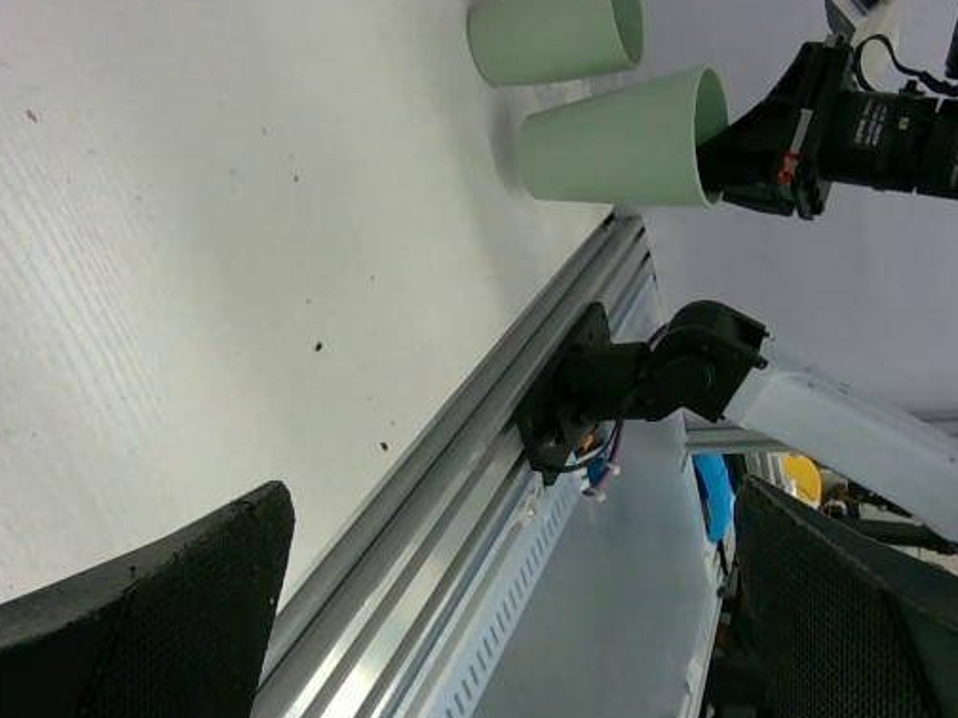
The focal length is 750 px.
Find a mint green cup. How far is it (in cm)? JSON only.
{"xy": [565, 21], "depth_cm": 46.3}
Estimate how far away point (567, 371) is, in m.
0.589
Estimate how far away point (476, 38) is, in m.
0.501
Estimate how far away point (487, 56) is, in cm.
50.4
